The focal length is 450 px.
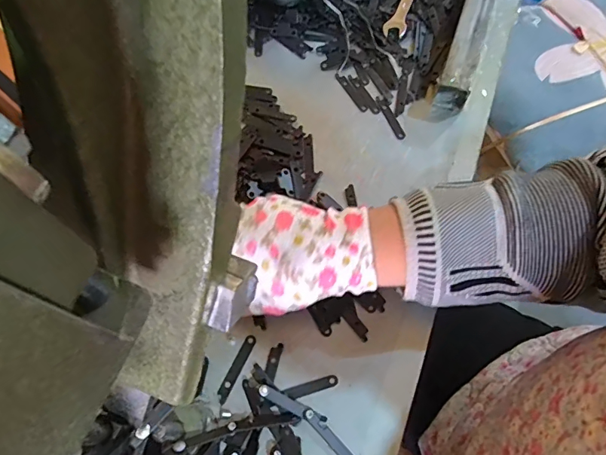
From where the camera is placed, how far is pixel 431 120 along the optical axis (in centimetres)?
44.6

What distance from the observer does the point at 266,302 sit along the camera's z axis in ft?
1.03

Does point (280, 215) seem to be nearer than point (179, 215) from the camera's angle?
No

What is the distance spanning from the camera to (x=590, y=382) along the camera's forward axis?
0.24m

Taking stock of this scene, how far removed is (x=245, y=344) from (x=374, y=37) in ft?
1.13

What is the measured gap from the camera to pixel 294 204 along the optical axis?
0.33 metres

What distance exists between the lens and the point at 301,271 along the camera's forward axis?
11.59 inches

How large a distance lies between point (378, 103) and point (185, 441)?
34.6 centimetres

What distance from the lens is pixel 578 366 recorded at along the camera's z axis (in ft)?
0.88

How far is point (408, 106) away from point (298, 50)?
0.444ft

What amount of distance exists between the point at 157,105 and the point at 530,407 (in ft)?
0.93

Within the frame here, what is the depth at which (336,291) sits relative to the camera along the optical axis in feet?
1.01

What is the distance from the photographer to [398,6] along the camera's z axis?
19.81 inches

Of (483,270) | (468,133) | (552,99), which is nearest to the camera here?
(483,270)

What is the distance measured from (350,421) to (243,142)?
0.26m

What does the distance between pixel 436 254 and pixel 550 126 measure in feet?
1.93

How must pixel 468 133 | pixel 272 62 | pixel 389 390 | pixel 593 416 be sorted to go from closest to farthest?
pixel 593 416
pixel 389 390
pixel 468 133
pixel 272 62

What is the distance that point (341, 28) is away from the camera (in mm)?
488

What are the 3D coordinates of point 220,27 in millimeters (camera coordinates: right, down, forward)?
(-19, -46, 105)

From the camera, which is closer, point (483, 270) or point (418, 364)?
point (483, 270)

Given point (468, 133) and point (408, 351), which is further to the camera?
point (468, 133)

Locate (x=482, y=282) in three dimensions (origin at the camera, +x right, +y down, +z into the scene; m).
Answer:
(0.122, 0.037, 0.308)

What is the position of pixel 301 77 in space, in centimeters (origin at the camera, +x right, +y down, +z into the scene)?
(-0.2, -15.6, 47.1)
